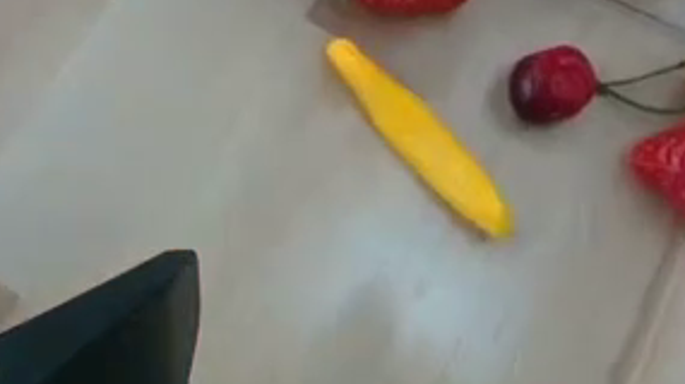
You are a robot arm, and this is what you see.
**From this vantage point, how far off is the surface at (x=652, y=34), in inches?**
8.8 inches from the camera.

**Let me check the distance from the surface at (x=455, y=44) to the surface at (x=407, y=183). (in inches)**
1.7 inches

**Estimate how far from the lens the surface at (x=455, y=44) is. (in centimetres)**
21.3 centimetres.

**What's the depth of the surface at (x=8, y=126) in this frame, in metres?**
Somewhere near 0.190 metres.

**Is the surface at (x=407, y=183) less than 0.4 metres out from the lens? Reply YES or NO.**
YES

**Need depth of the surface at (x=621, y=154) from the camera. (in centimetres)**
21.6 centimetres or so.

